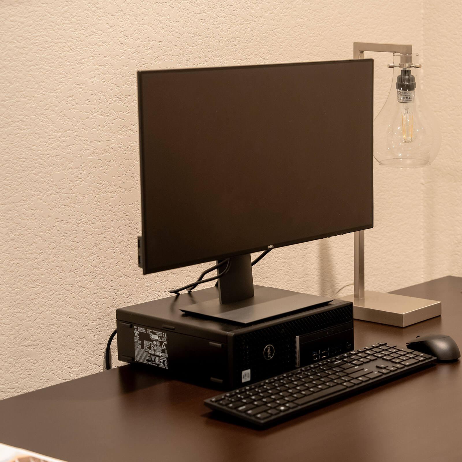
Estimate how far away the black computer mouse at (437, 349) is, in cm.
351.4
